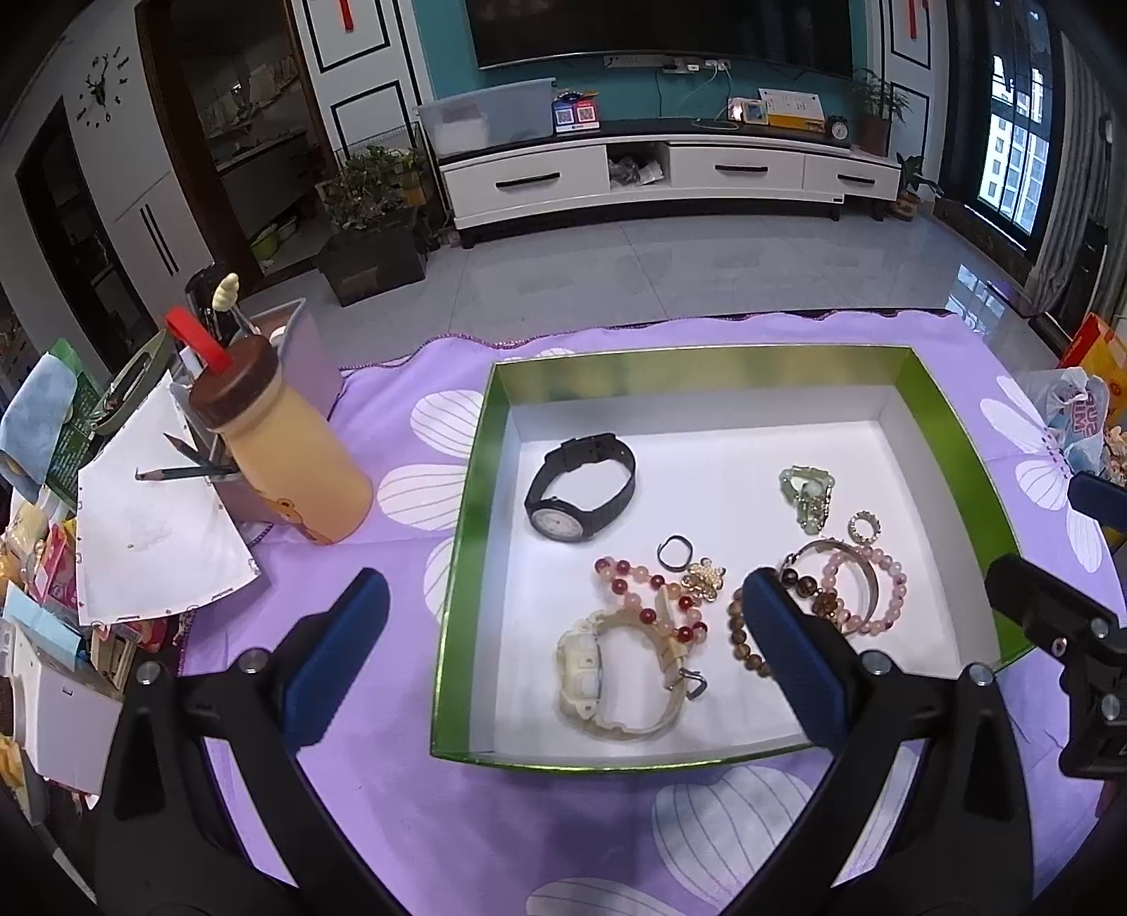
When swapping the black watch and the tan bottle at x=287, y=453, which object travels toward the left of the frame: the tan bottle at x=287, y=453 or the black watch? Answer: the black watch
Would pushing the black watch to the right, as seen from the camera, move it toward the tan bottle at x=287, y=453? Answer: no
